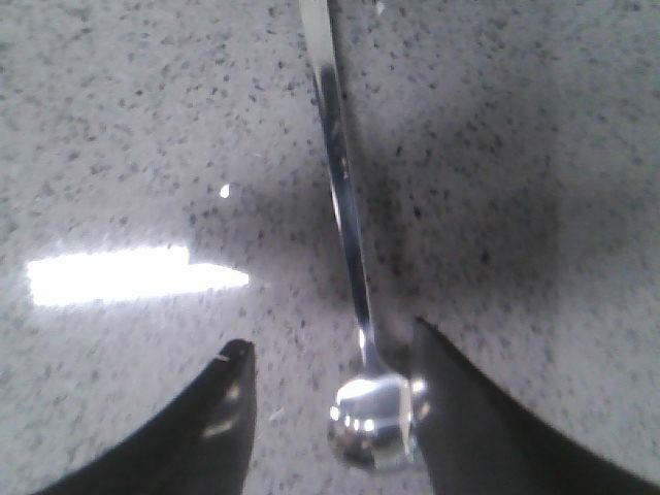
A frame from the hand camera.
- TCP to the spoon at (372, 437) along tool axis: 4.6 centimeters
- the spoon at (372, 437) left/right of gripper: right
- in-hand camera vertical offset from the tool axis to the spoon at (372, 437): down by 5.9 centimeters
